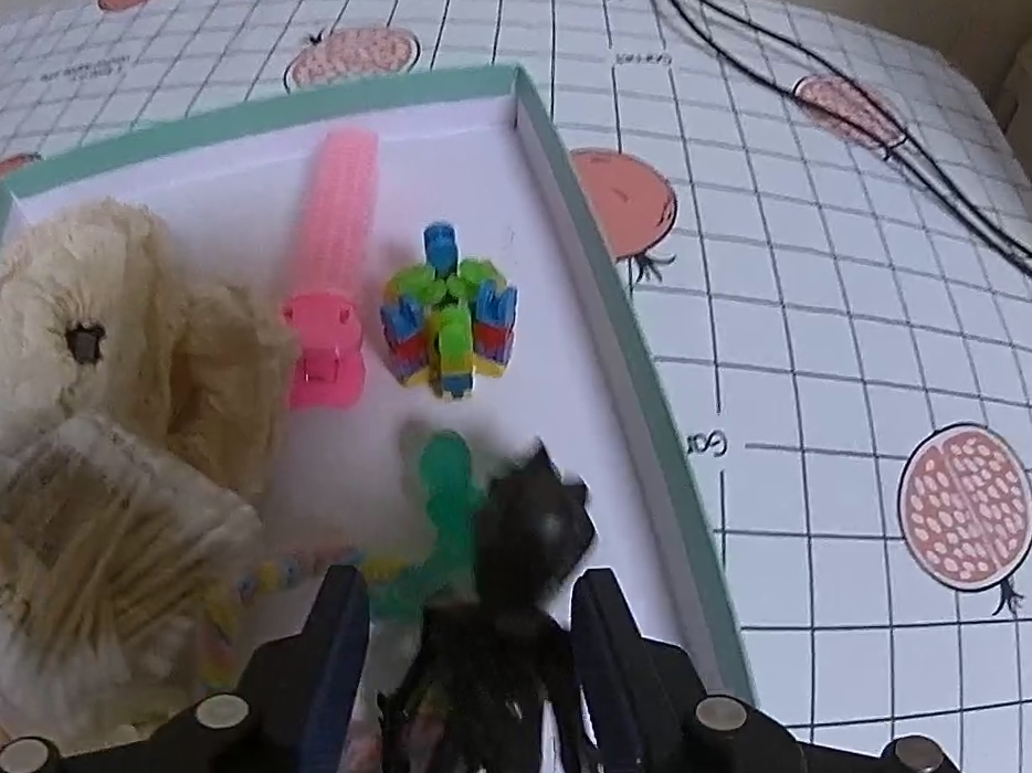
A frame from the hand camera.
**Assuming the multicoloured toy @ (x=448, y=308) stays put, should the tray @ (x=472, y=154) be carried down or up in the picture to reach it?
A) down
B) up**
A

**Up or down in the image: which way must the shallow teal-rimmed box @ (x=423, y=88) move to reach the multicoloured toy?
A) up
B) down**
B

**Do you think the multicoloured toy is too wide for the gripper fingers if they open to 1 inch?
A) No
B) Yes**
B

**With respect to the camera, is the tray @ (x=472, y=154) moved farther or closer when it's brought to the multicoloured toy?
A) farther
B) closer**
B

